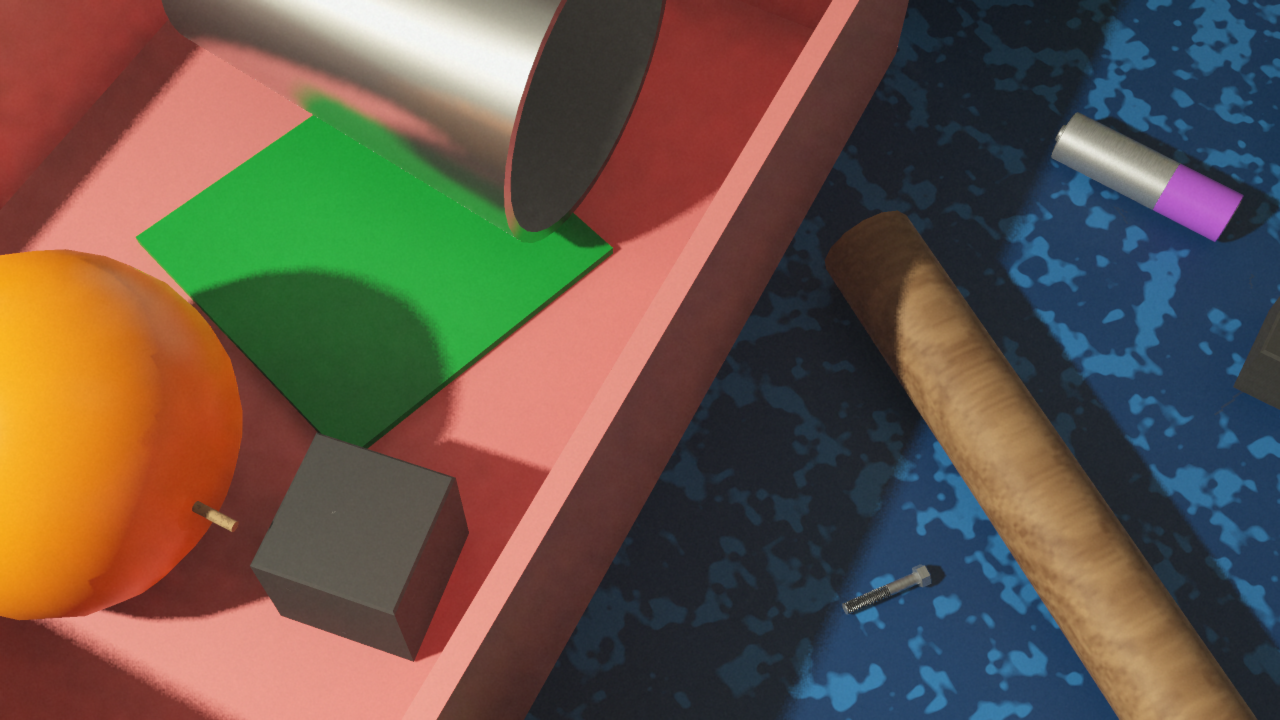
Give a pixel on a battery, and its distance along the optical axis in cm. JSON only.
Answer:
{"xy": [1146, 176], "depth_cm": 39.8}

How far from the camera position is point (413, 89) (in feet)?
1.121

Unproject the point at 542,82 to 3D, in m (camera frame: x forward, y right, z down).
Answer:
(0.410, -0.027, -0.077)

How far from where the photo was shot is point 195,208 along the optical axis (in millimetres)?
398

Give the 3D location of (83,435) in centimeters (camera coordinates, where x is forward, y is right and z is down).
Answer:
(28.9, -10.9, 1.5)

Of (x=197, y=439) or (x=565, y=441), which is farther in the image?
(x=565, y=441)

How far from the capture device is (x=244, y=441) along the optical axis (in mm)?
368

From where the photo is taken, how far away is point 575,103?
1.342 feet

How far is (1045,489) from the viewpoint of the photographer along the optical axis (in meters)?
0.339

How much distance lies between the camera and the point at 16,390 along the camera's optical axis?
0.938 feet

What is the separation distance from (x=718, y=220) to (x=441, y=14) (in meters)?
0.081

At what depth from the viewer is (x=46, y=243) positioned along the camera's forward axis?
39.6 cm

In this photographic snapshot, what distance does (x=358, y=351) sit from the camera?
0.377 meters

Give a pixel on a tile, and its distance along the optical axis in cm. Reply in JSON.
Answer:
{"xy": [357, 277], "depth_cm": 38.8}

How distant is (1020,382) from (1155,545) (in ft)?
0.171

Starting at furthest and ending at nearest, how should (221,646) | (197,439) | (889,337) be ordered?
(889,337), (221,646), (197,439)

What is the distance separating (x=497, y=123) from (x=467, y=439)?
0.082 metres

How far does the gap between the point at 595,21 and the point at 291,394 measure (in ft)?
0.428

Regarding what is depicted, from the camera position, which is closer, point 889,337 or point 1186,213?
point 889,337
